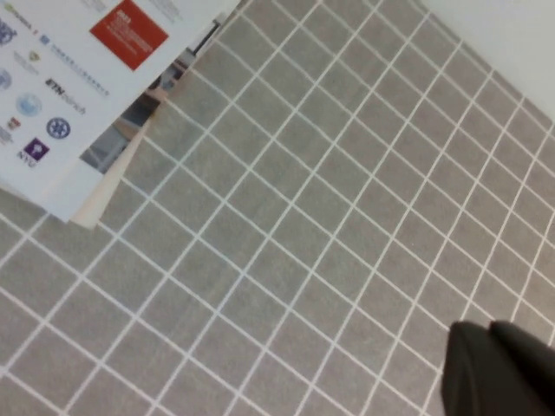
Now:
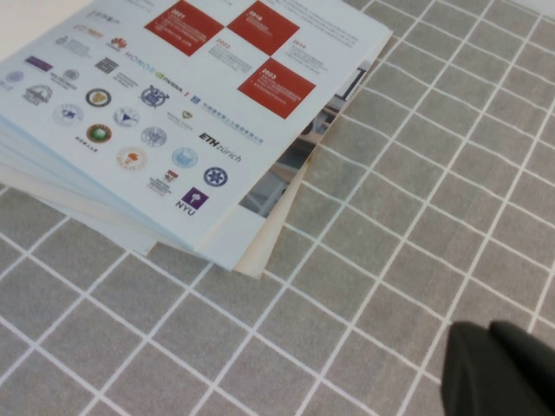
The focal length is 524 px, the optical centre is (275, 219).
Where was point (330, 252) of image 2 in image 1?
[160, 209]
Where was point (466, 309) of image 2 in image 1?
[260, 265]
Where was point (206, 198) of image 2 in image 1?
[47, 149]
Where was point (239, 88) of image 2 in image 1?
[91, 31]
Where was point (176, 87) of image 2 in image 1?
[25, 23]
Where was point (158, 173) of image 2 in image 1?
[1, 120]
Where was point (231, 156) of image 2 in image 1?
[75, 107]
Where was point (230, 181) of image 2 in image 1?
[72, 134]
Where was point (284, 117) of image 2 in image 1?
[133, 68]
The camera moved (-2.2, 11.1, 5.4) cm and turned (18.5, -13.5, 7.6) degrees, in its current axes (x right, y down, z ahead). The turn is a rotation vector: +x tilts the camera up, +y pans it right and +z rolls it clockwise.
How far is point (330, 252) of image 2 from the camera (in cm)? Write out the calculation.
In image 1: (160, 209)
Lens distortion: small
Without the rotation = (160, 209) rotated by (-18.5, 13.5, -7.6) degrees = (295, 389)
Parallax in y = 389 − 252 = 137 px
Pixels from centre = 389 − 219 = 170 px
Depth = (focal length × move down − pixels from centre × move ahead) ÷ parallax = (524 × 11.1 − 170 × 5.4) ÷ 137 = (5816.4 − 918) ÷ 137 = 4898.4 ÷ 137 = 35.8 cm
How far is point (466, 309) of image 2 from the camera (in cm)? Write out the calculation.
In image 1: (260, 265)
Lens distortion: small
Without the rotation = (260, 265) rotated by (-18.5, 13.5, -7.6) degrees = (409, 444)
Parallax in y = 444 − 309 = 135 px
Pixels from centre = 444 − 219 = 225 px
Depth = (focal length × move down − pixels from centre × move ahead) ÷ parallax = (524 × 11.1 − 225 × 5.4) ÷ 135 = (5816.4 − 1215) ÷ 135 = 4601.4 ÷ 135 = 34.1 cm
